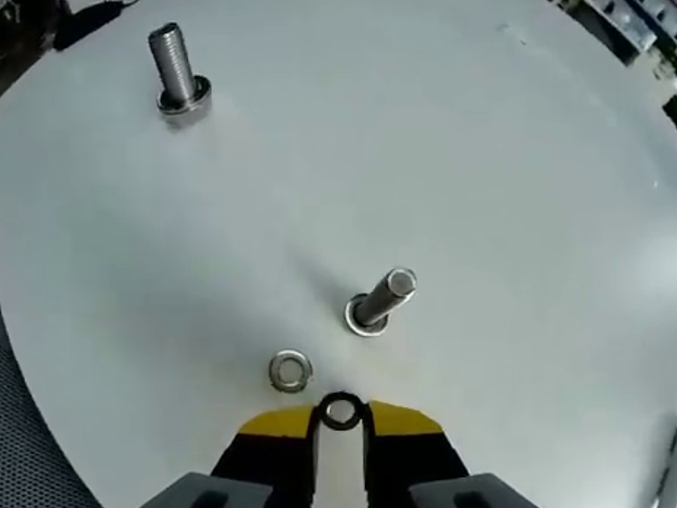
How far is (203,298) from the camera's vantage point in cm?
13.1

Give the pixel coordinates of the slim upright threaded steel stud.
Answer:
[383,299]

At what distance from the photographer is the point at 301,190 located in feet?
0.511

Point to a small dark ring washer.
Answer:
[340,412]

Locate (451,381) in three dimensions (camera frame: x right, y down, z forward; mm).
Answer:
(54, 60, 131)

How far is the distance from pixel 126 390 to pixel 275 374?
0.075 metres

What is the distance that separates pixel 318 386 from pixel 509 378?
9.9 cm

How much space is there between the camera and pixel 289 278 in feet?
0.457

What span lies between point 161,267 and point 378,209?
113 millimetres

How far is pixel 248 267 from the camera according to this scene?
0.139 m

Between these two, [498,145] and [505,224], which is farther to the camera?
[498,145]

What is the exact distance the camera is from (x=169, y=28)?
11.0 centimetres

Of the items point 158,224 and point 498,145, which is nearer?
point 158,224

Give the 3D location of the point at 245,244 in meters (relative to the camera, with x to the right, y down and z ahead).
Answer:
(-0.044, -0.005, 0.142)

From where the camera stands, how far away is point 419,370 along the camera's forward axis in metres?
0.131

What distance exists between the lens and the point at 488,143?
188 mm

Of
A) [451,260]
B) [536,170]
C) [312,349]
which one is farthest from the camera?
[536,170]

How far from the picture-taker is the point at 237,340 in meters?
0.127

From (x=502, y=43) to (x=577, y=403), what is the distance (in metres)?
0.370
